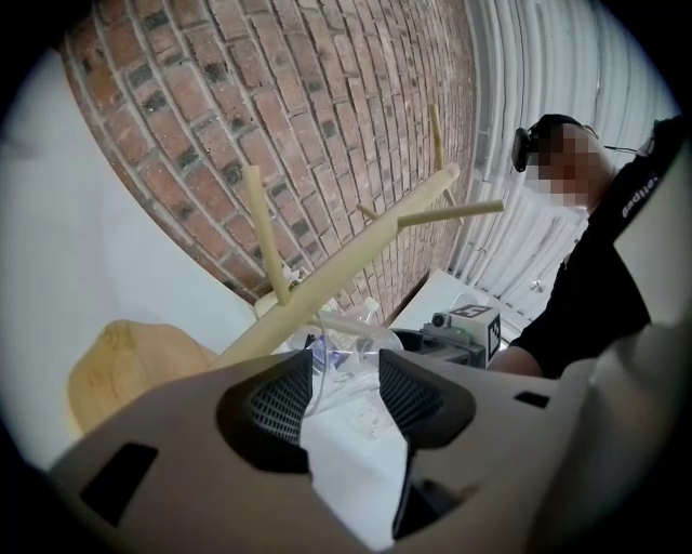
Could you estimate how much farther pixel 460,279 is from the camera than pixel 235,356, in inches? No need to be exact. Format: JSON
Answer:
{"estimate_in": 81}
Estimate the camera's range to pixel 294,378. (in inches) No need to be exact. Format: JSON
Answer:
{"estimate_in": 3}
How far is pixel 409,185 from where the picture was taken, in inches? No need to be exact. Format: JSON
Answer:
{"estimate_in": 25}
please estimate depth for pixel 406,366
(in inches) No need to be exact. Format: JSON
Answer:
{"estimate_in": 3}
